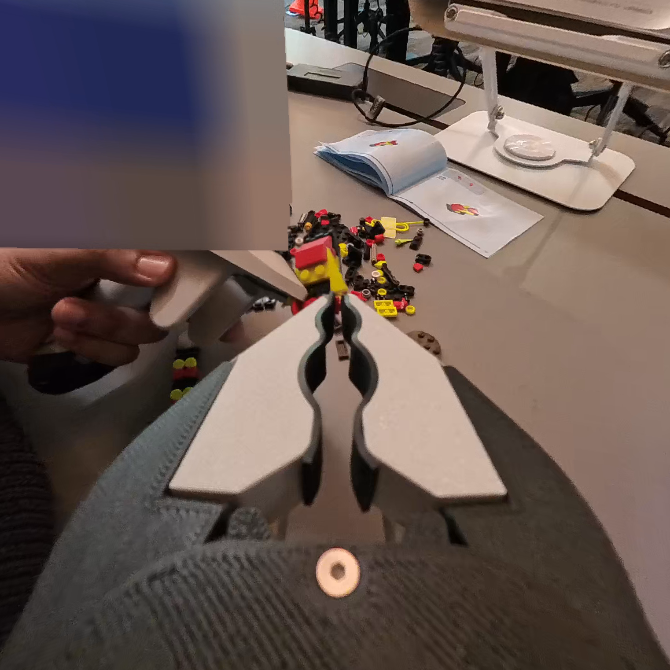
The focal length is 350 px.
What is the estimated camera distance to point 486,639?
0.045m

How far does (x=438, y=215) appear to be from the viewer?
1.222 ft

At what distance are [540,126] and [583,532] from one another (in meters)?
0.611

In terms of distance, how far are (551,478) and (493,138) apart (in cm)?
53.2

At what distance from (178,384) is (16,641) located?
21.1 cm

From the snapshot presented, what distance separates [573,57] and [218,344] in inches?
15.20

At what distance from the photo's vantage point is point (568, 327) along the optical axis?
28.5 centimetres

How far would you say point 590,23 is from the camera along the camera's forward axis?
289 millimetres

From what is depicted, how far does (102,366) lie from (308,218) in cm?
23.6

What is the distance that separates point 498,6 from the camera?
0.325 m

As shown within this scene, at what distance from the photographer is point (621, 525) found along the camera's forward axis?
201 millimetres

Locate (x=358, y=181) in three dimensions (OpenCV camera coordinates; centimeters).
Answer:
(2.8, -18.3, 41.5)

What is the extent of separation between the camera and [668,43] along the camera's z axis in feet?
0.871

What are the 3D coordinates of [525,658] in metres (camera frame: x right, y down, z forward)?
(0.023, 0.038, 0.043)

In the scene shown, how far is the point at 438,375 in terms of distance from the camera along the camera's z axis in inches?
3.60

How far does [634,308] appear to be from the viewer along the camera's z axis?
297mm

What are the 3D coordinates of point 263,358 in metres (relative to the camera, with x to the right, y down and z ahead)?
(-0.019, 0.006, 0.097)

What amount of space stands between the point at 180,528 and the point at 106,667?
0.018 m
